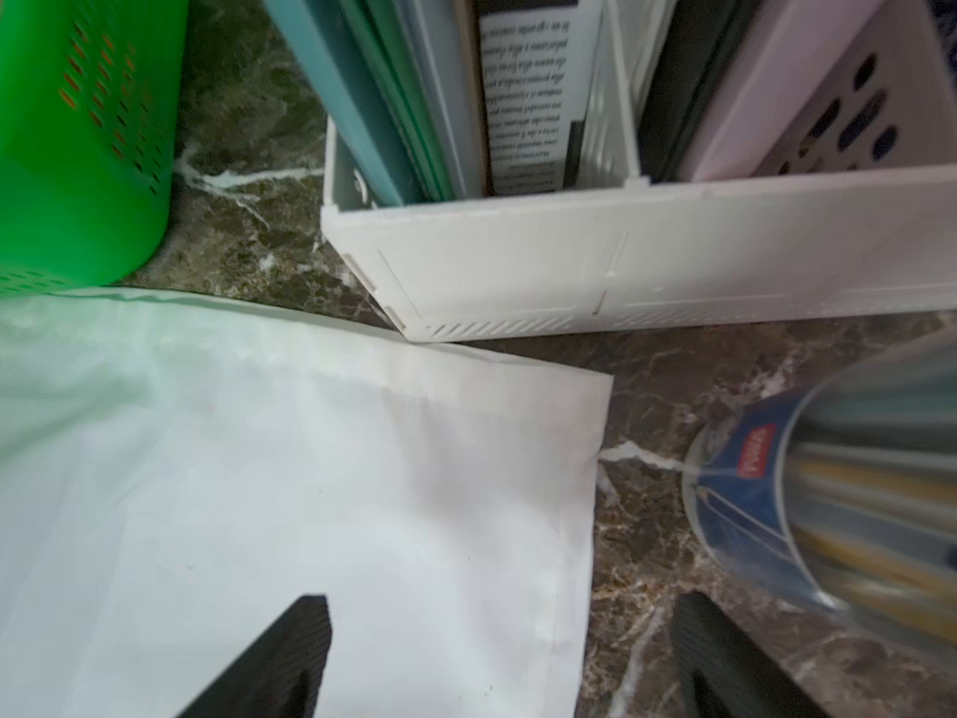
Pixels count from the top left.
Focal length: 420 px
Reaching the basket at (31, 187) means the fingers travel 166 millimetres left, 78 millimetres up and 98 millimetres forward.
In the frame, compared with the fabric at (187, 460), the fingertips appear lower.
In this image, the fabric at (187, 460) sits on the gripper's left.
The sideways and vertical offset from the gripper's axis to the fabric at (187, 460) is 138 millimetres left and 26 millimetres down.
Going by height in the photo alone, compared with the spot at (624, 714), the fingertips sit higher.
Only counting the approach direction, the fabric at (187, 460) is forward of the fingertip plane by 88 millimetres.
